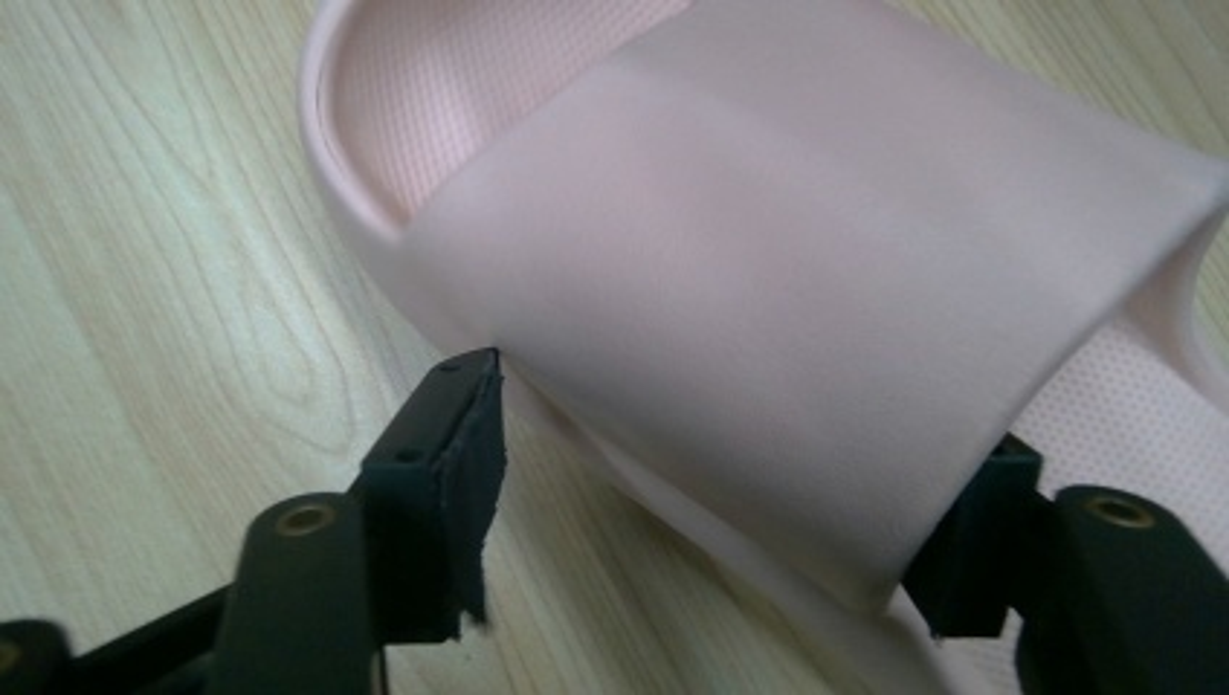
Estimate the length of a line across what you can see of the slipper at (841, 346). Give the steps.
Actual size ≈ 16.8 cm
Endpoints: (439, 346), (1204, 346)
Size in pixels = 1204 - 439 = 765 px
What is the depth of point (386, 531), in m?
0.068
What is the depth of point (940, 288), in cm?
8.4
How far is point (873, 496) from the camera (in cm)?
7.8
